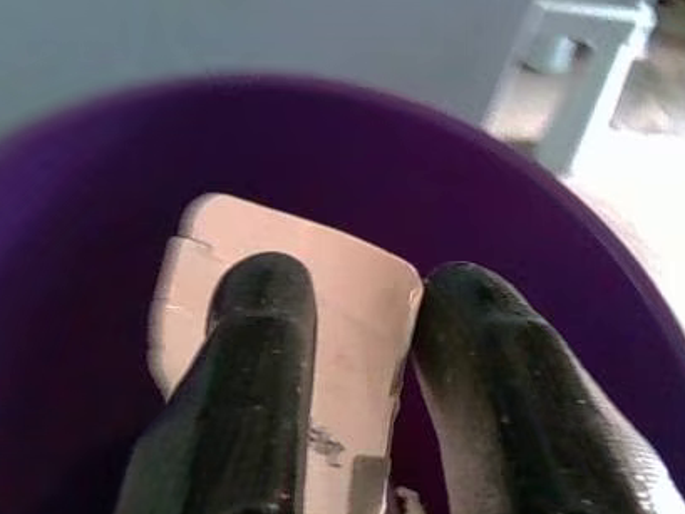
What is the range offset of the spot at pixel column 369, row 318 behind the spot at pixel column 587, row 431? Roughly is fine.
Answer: approx. 4 centimetres
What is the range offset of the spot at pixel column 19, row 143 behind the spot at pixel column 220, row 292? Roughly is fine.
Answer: approx. 15 centimetres
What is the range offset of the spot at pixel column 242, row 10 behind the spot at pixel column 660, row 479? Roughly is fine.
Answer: approx. 28 centimetres
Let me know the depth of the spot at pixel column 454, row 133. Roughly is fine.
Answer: approx. 29 centimetres
